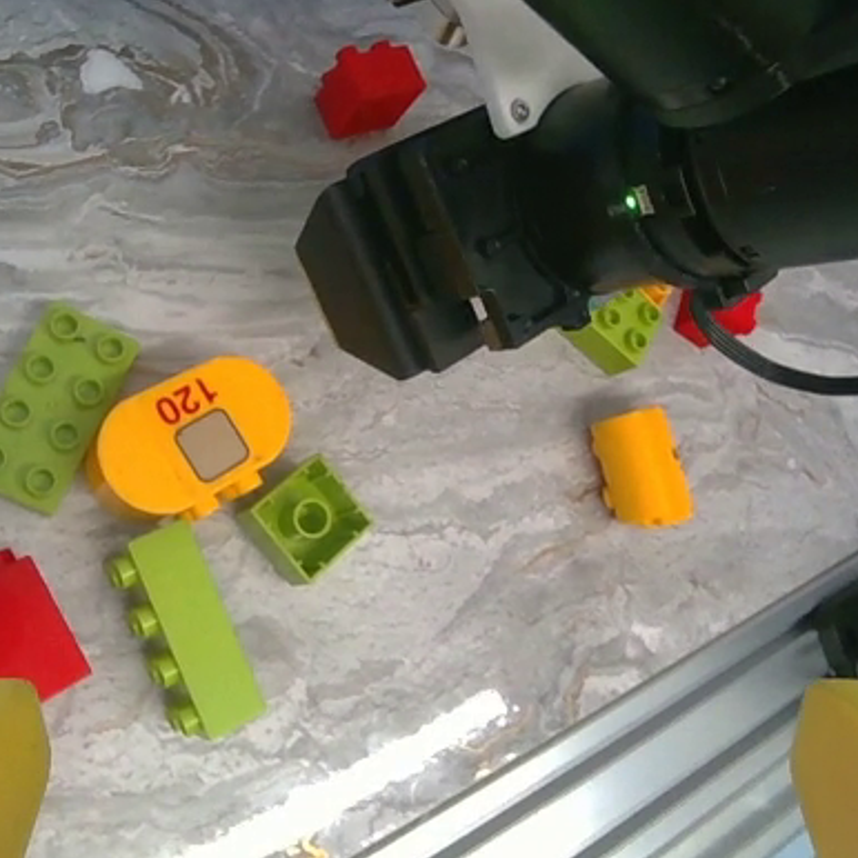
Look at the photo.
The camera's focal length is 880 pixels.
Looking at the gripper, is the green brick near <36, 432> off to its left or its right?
My answer: left.
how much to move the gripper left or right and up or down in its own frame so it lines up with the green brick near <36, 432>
It's 119 millimeters to the left and 54 millimeters down.
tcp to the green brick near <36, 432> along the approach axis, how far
171 millimeters ahead.
